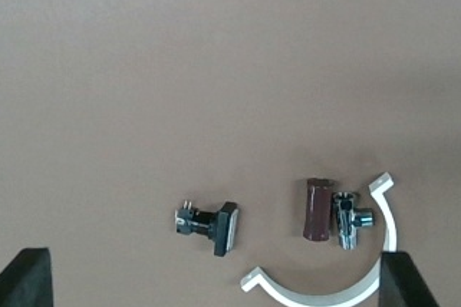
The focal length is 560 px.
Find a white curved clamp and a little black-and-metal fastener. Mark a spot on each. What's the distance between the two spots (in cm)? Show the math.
White curved clamp: pixel (355, 294), depth: about 59.3 cm
Little black-and-metal fastener: pixel (214, 224), depth: about 58.7 cm
Gap in the image plane: about 16.9 cm
Depth gap = 59.3 - 58.7 = 0.6 cm
Distance = sqrt(gap in the image plane^2 + depth gap^2) = sqrt(16.9^2 + 0.6^2) = 16.9 cm
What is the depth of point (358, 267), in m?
0.609
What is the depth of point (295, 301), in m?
0.595
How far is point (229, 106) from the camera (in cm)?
59.5
